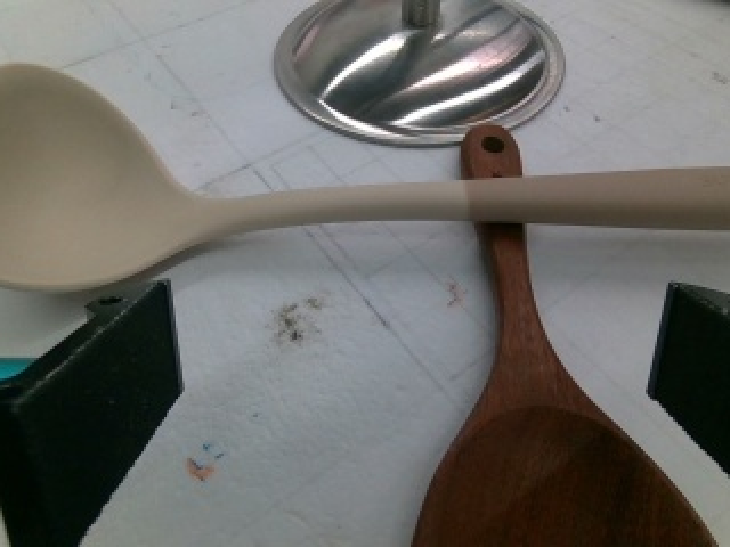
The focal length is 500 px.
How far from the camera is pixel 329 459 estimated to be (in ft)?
0.469

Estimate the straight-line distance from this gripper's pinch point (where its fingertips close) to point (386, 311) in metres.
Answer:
0.058

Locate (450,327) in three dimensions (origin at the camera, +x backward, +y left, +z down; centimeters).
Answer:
(-16.6, -2.9, 1.8)

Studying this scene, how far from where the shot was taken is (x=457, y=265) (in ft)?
0.594

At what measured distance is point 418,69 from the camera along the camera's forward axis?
244mm

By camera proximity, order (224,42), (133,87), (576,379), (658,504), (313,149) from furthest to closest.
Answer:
1. (224,42)
2. (133,87)
3. (313,149)
4. (576,379)
5. (658,504)

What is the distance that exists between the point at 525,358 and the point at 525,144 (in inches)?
4.41

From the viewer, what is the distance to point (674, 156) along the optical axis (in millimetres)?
211

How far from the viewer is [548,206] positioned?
0.165 metres

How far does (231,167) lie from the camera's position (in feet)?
0.701

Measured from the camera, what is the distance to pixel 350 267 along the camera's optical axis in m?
0.182

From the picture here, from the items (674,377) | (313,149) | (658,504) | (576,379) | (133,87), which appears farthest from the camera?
(133,87)

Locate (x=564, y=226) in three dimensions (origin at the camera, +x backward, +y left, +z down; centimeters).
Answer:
(-19.0, -7.7, -1.8)

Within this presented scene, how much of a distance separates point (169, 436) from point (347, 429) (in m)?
0.053

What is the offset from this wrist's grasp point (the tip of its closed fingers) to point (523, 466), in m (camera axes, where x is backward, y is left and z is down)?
(-0.016, -0.032, 0.043)

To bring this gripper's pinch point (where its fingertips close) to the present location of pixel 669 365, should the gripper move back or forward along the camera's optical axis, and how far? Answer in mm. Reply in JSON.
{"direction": "back", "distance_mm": 23}

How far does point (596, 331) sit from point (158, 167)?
17.3cm

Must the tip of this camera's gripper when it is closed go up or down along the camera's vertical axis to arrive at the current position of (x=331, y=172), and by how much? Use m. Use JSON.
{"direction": "up", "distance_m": 0.051}

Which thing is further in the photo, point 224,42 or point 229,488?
point 224,42

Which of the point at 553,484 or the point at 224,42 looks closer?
the point at 553,484

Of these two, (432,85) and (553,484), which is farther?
(432,85)

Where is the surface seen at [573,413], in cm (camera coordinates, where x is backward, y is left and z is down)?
(-13.5, -5.7, 3.8)

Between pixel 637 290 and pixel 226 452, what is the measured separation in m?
0.147

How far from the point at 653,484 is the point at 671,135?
162mm

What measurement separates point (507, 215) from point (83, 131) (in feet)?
0.528

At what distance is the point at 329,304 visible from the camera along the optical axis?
6.82 inches

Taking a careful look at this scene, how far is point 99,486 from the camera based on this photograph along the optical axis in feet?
0.225
